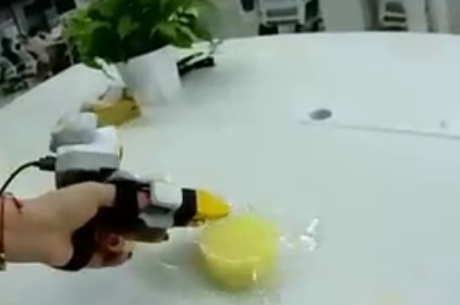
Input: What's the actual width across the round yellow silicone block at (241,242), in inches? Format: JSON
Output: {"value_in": 3}
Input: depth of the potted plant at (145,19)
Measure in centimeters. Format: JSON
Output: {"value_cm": 74}
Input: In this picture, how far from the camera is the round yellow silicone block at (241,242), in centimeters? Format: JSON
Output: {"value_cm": 33}
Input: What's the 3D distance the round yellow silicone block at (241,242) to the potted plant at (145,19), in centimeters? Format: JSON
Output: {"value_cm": 61}
